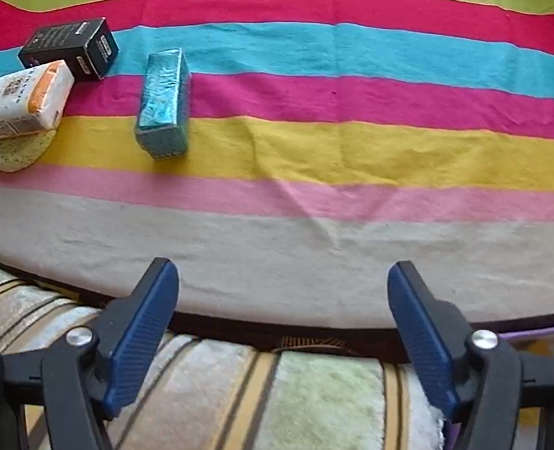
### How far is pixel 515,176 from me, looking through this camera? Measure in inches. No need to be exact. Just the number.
8

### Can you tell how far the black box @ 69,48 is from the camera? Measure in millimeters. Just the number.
228

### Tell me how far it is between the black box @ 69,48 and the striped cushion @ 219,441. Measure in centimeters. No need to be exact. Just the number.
28

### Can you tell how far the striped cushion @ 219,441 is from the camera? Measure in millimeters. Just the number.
125

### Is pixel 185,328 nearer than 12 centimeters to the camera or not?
no

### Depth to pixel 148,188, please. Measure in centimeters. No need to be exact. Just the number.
22

